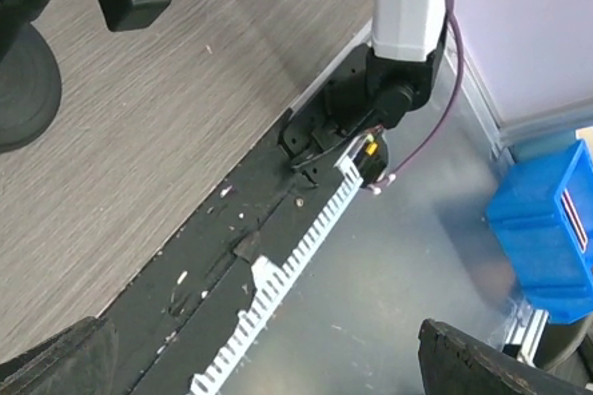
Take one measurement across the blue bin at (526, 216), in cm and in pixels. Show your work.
Physical span: about 24.5 cm
Edges: (527, 162), (592, 309)
Span in pixels = sqrt((592 - 527)^2 + (309 - 162)^2) = 161 px
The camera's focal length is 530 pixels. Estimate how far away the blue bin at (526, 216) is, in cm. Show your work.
Distance = focal length * physical span / span in pixels = 530 * 24.5 / 161 = 80.7 cm
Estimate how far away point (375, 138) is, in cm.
64.6
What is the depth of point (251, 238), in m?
0.508
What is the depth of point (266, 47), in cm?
54.4
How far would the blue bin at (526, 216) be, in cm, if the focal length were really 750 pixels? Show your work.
Distance = focal length * physical span / span in pixels = 750 * 24.5 / 161 = 114.1 cm
